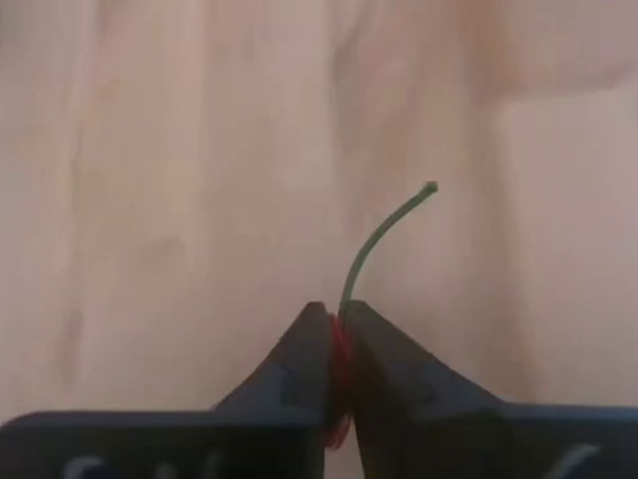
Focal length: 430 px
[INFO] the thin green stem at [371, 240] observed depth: 14.0 cm.
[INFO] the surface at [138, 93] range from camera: 16.4 cm.
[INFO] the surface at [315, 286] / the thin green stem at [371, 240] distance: 2.3 cm.
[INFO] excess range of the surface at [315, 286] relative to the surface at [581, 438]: 10.4 cm.
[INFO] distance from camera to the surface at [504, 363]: 12.9 cm.
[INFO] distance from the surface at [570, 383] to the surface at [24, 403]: 17.8 cm.
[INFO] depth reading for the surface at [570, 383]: 12.5 cm.
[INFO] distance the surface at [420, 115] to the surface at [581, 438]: 12.5 cm.
